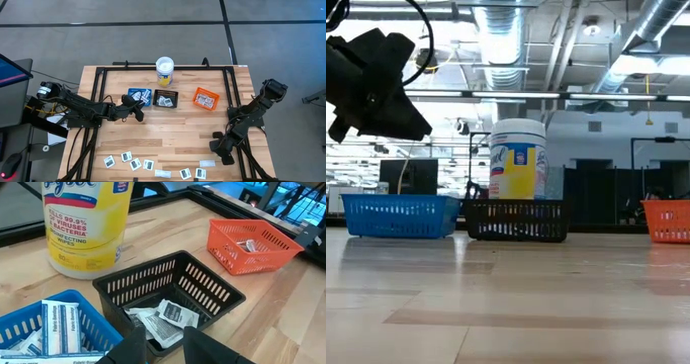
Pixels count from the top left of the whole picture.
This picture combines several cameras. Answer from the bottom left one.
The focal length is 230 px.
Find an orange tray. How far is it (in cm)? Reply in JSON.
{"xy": [257, 243], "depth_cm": 51.2}
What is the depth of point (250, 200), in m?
2.299
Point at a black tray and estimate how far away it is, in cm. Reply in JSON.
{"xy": [183, 283], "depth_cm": 35.4}
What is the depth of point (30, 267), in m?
0.335
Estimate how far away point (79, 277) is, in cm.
32.8
